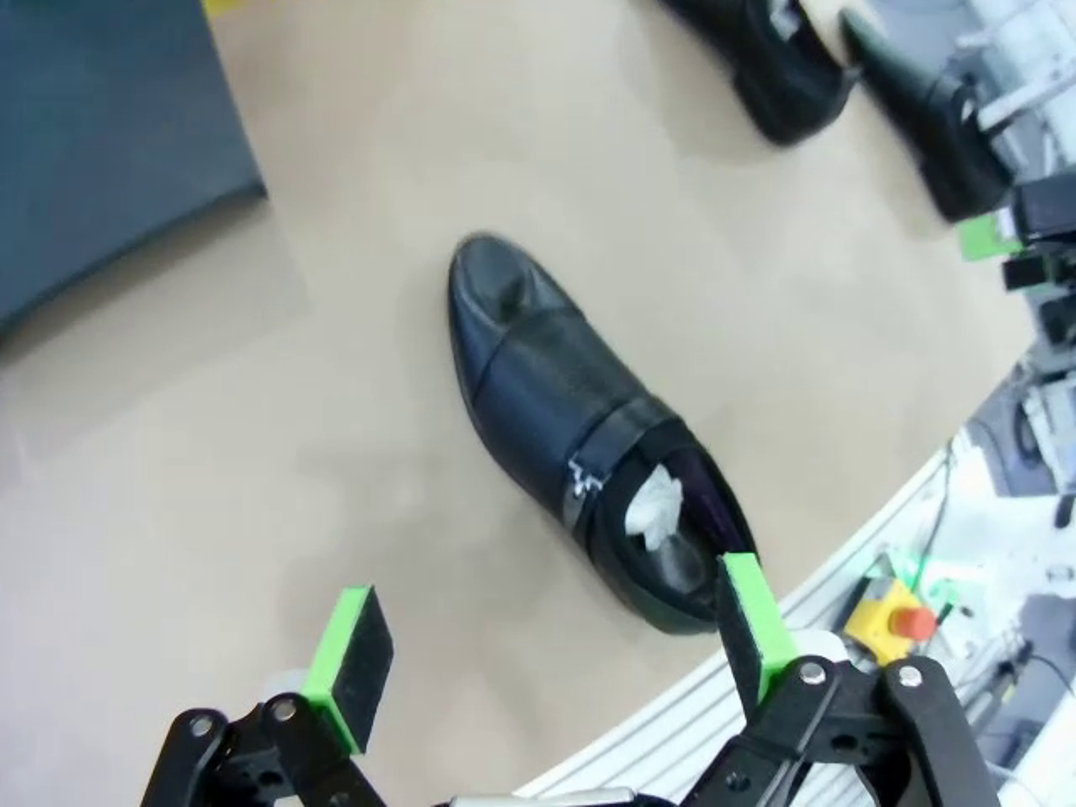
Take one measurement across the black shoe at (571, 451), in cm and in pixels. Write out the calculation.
True size ~ 8.9 cm
Endpoints: (528, 491), (643, 387)
Size in the image = sqrt((643 - 528)**2 + (491 - 387)**2) = 155 px
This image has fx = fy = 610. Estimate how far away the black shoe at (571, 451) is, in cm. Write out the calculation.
Distance = focal length * true size / size in the image = 610 * 8.9 / 155 = 35.0 cm
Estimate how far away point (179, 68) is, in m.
0.266
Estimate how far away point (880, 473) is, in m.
0.470
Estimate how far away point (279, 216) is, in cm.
35.6
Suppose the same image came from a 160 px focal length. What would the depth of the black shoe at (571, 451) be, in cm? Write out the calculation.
Distance = focal length * true size / size in the image = 160 * 8.9 / 155 = 9.2 cm
